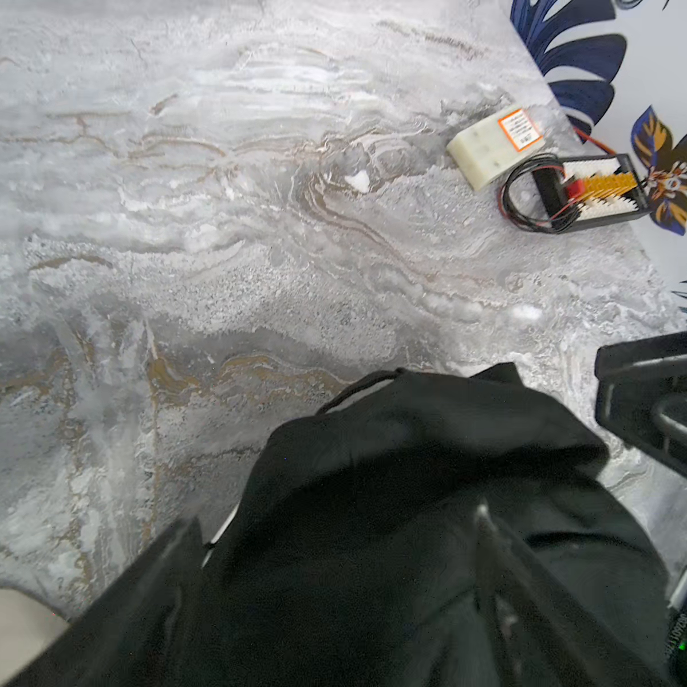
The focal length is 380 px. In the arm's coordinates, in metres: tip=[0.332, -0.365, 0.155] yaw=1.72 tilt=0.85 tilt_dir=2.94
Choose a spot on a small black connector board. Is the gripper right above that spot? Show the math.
Small black connector board: pixel (596, 190)
Spot straight below the gripper: (249, 496)
Error right in the image ≈ 0.309 m
Error up in the image ≈ 0.251 m
Image right, in the arm's axes = (cos(yaw), sin(yaw)) = (cos(1.72), sin(1.72)) = (-0.149, 0.989)
Image up, in the arm's axes = (-sin(yaw), cos(yaw)) = (-0.989, -0.149)
Move = error right · image right + error up · image up = 0.309 · (-0.149, 0.989) + 0.251 · (-0.989, -0.149) = (-0.294, 0.268) m
New position = tip + move = (0.332, -0.365) + (-0.294, 0.268) = (0.038, -0.097) m
Distance to move = √((-0.294)² + 0.268²) = 0.398 m
Lined up (within 0.02 m)? 0.398 ≥ 0.02, so no
